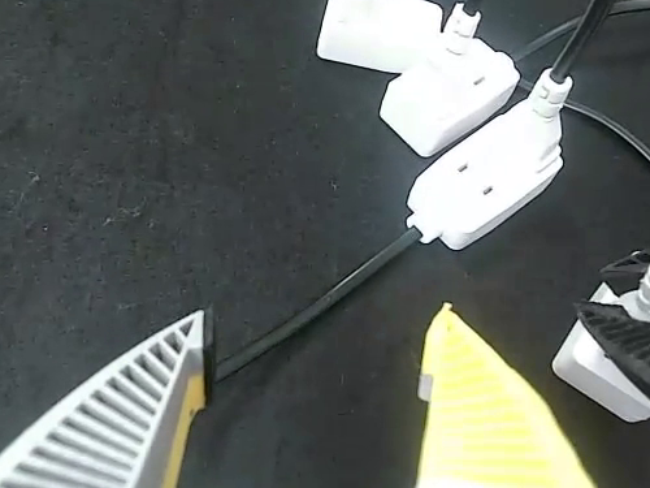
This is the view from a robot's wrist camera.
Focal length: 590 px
(1) If the image were rotated 90 degrees clockwise, would the white inline socket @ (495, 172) be above or below the white corded connector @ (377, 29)?
1) above 2) below
Solution: 2)
(2) If you slide a sheet of paper down over the printed photo from its top edge, which of the white corded connector or the white inline socket gets hidden first?
1) the white inline socket 2) the white corded connector
Solution: 2)
(3) If the arm on the image's left takes whichever of the two is further left, which does it take, the white corded connector or the white inline socket?
1) the white inline socket 2) the white corded connector
Solution: 2)
